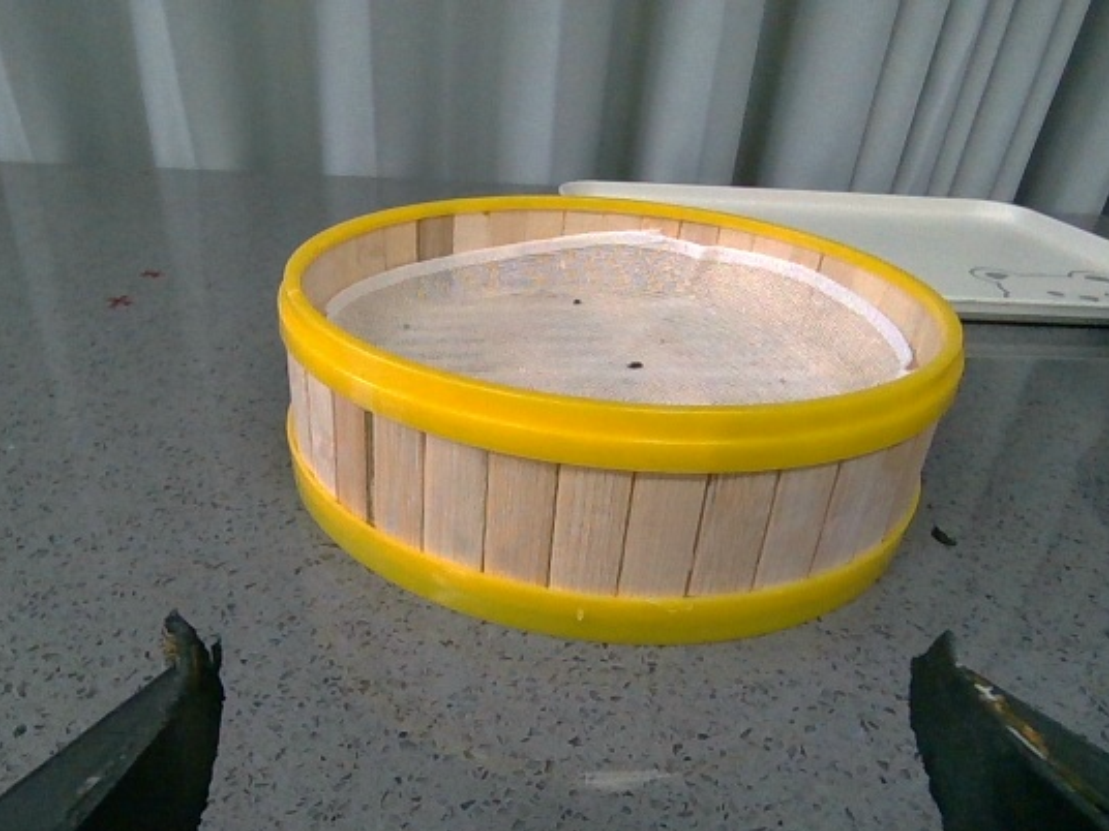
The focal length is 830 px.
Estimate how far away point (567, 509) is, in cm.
19.9
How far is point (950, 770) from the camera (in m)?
0.092
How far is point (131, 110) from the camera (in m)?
0.699
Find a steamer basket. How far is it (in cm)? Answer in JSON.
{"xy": [559, 515], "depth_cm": 20.1}
